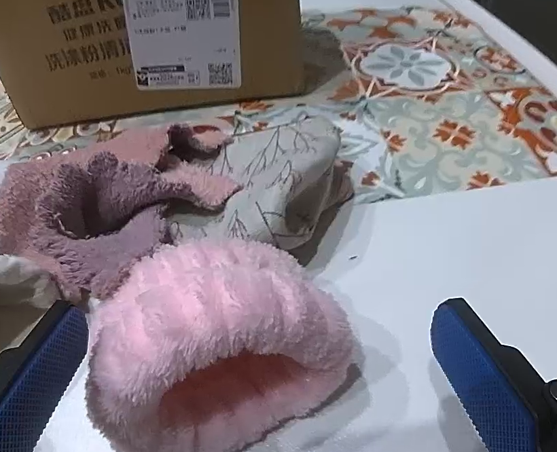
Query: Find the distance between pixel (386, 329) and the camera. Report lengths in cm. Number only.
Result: 16.1
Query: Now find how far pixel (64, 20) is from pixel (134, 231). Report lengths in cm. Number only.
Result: 17.2
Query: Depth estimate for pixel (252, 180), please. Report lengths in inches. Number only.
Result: 7.4
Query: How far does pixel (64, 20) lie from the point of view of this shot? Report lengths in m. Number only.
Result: 0.226
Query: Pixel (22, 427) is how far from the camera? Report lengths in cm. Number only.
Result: 6.9
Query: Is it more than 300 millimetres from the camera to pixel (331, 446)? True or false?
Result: False.
